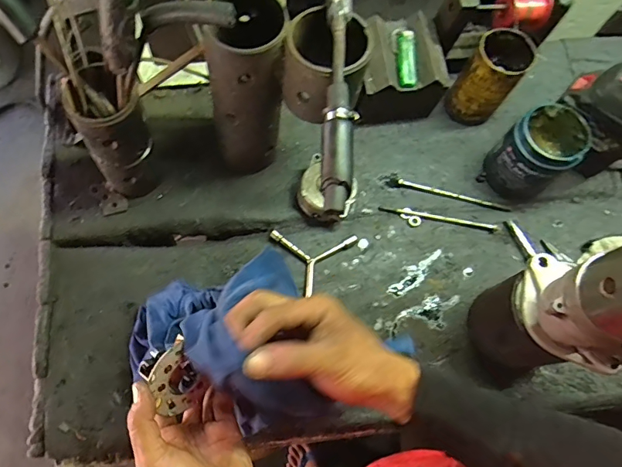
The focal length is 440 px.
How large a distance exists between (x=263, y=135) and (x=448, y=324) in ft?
1.18

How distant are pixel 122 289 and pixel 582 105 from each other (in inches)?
26.37

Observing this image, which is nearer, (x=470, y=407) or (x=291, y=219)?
(x=470, y=407)

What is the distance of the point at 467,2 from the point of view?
632 mm

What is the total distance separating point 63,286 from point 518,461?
55.2 centimetres

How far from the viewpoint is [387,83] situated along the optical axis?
0.64 metres

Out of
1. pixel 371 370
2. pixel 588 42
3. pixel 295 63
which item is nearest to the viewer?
pixel 371 370

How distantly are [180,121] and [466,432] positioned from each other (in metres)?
0.58

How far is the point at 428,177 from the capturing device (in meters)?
0.70

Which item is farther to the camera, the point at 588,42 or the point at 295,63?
the point at 588,42

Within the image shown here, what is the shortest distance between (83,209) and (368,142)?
43.8cm

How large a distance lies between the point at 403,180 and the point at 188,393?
437 millimetres

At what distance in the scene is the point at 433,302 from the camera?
61.9 cm

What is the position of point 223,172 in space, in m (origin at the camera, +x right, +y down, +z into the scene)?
(-0.133, -0.089, 0.650)

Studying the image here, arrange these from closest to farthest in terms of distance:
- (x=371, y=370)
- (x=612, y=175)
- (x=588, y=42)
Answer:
(x=371, y=370)
(x=612, y=175)
(x=588, y=42)

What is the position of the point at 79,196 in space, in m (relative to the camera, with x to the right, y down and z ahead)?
(-0.338, -0.054, 0.608)

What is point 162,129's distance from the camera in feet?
2.26

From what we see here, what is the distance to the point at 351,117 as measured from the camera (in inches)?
16.29

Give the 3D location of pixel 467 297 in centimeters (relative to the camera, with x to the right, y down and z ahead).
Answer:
(21.6, 9.2, 63.3)

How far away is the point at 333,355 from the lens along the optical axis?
0.32 m

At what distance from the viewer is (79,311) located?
55.4cm

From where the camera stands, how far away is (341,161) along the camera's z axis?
399 mm

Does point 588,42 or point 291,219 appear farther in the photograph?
point 588,42
